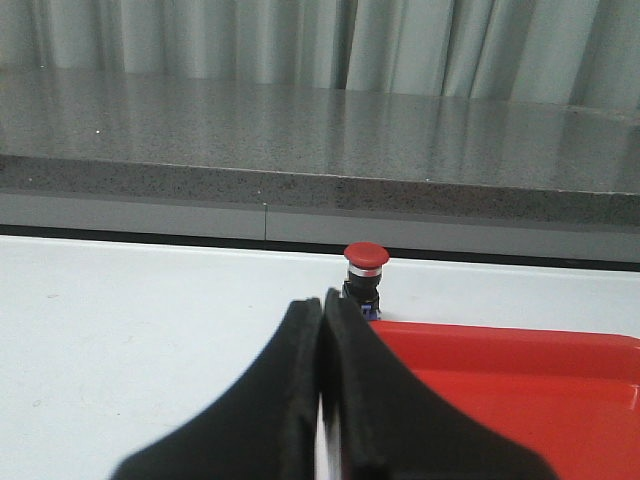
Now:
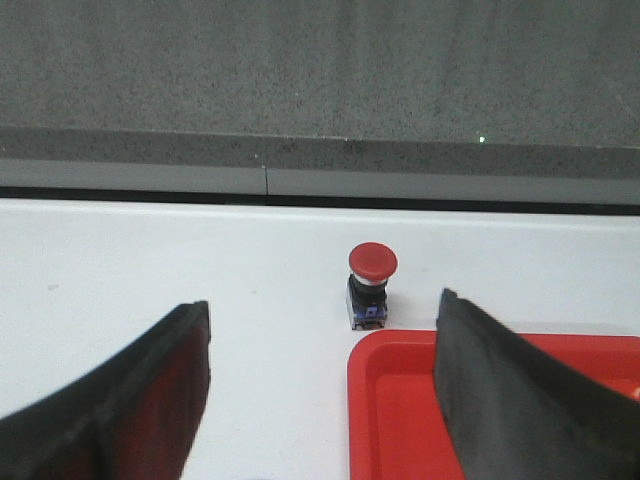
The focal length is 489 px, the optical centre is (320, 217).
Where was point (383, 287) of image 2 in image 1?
[376, 283]
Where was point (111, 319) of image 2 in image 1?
[108, 319]
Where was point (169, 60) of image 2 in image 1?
[186, 130]
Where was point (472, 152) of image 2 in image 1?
[451, 193]
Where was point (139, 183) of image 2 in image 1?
[147, 222]
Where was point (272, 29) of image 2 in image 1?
[275, 121]
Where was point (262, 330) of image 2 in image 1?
[257, 333]
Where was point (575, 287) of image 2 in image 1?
[557, 313]
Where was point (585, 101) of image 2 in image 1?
[544, 167]
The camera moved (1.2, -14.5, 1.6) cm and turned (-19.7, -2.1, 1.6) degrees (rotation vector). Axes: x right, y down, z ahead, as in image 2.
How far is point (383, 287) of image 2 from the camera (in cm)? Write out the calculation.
Match in image 1: (376, 283)
Lens distortion: small
With the camera's turn undone = (376, 283) rotated by (19.7, 2.1, -1.6) degrees = (395, 111)
Shift in y = 111 - 287 = -176 px
Pixels from centre = 111 - 217 = -106 px
Depth = (focal length · move down - pixels from centre · move ahead) / shift = (489 · (-14.5) - (-106) · 1.6) / (-176) = (-7090.5 - (-169.6)) / (-176) = -6920.9 / (-176) = 39.3 cm
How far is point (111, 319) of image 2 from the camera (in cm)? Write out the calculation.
Match in image 1: (108, 319)
Lens distortion: small
With the camera's turn undone = (108, 319) rotated by (19.7, 2.1, -1.6) degrees = (132, 154)
Shift in y = 154 - 319 = -165 px
Pixels from centre = 154 - 217 = -63 px
Depth = (focal length · move down - pixels from centre · move ahead) / shift = (489 · (-14.5) - (-63) · 1.6) / (-165) = (-7090.5 - (-100.8)) / (-165) = -6989.7 / (-165) = 42.4 cm
